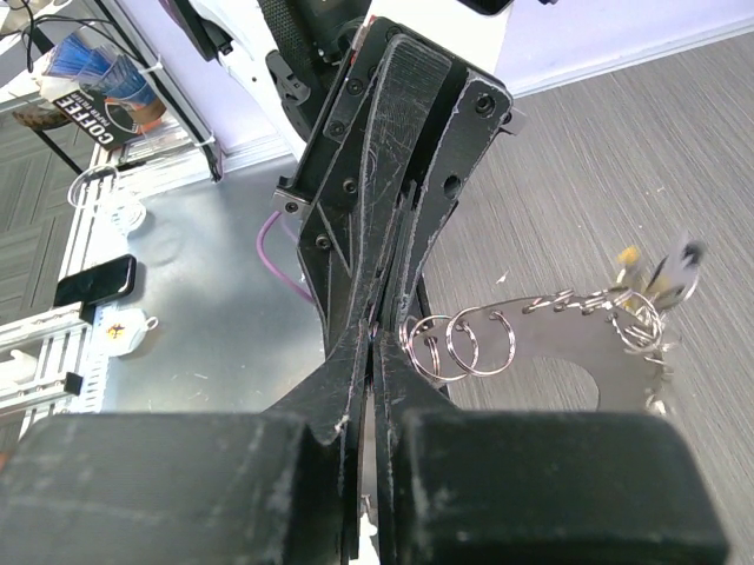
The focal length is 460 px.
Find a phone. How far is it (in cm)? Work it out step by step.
Position in the image: (108, 281)
Edges: (54, 301), (136, 271)
Size in pixels = √((136 − 54)² + (301 − 271)²) = 87 px
True size ≈ 14.5 cm
Depth = focal length × true size / size in pixels = 460 × 14.5 / 87 = 76.7 cm
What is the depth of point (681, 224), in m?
0.575
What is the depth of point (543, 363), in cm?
53.2
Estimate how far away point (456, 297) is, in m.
0.597
